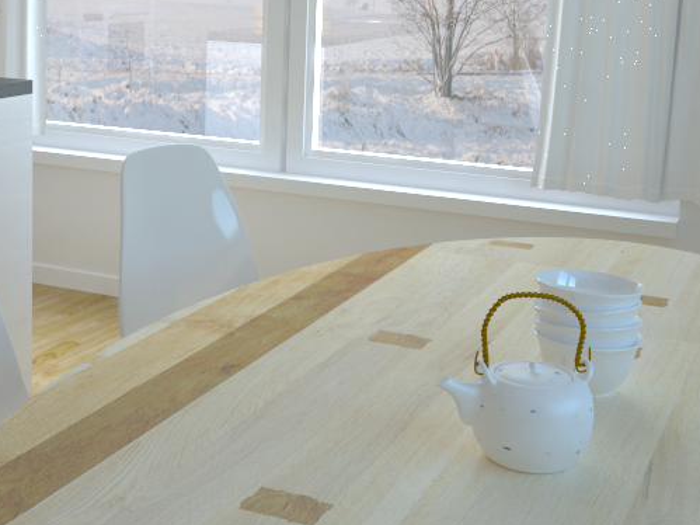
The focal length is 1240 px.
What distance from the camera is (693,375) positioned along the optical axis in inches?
76.7

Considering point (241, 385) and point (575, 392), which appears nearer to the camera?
point (575, 392)

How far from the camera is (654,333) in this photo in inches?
84.6

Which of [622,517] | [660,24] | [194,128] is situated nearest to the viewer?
[622,517]

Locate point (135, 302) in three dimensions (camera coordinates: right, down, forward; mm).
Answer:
(-460, 87, 2658)

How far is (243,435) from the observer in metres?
1.62

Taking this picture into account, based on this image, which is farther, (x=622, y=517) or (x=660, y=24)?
(x=660, y=24)

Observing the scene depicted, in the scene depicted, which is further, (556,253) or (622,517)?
(556,253)

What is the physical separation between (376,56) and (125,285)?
1.92 metres

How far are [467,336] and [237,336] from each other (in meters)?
0.38

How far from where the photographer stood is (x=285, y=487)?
147 centimetres

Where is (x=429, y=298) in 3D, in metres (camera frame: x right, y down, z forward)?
(0.14, 0.06, 2.29)

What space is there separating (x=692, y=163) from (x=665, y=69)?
0.29 metres

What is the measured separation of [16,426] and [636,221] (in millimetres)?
2721

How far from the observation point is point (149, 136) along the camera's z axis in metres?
4.68

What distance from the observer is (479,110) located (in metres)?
4.21

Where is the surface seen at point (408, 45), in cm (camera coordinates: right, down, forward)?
(20, -74, 424)

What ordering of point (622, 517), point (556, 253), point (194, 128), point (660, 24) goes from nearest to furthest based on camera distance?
point (622, 517) → point (556, 253) → point (660, 24) → point (194, 128)

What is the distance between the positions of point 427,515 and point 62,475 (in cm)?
42

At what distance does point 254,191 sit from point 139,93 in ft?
2.07

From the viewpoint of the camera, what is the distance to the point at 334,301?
224 cm

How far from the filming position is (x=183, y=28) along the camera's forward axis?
4541mm

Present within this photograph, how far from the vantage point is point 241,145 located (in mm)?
4541
